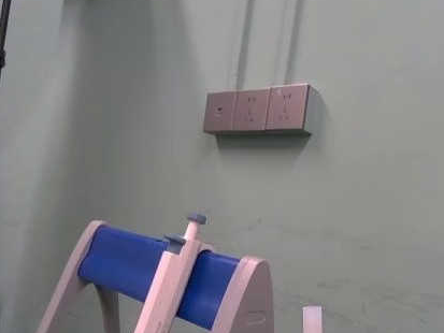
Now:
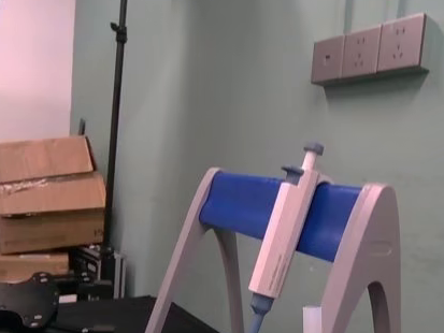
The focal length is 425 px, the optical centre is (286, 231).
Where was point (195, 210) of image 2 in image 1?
[73, 263]
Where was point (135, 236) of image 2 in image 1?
[3, 272]
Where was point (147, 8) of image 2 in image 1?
[32, 27]
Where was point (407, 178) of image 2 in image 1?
[291, 230]
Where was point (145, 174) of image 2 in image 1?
[19, 204]
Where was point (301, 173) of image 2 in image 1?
[183, 242]
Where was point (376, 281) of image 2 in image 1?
out of view
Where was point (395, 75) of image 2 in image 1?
[281, 134]
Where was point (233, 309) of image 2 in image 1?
out of view
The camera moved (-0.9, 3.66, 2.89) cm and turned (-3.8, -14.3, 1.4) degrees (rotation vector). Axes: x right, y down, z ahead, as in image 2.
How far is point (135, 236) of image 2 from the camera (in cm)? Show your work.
Match in image 1: (3, 272)
Lens distortion: small
Corrected for the turn = (3, 272) rotated by (3.8, 14.3, -1.4) degrees = (138, 245)
Shift in y = 245 − 236 = 9 px, too small to triangulate
Depth ≈ 168.6 cm
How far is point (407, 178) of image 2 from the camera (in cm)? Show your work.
Match in image 1: (291, 230)
Lens distortion: small
Corrected for the turn = (291, 230) rotated by (3.8, 14.3, -1.4) degrees = (399, 200)
Shift in y = 200 − 178 = 22 px
Pixels from centre = 200 − 231 = -31 px
Depth = (focal length × move down − pixels from centre × move ahead) ÷ shift = (425 × 3.66 − (-31) × 2.89) ÷ 22 = (1555.5 − (-89.59)) ÷ 22 = 1645.09 ÷ 22 = 74.8 cm
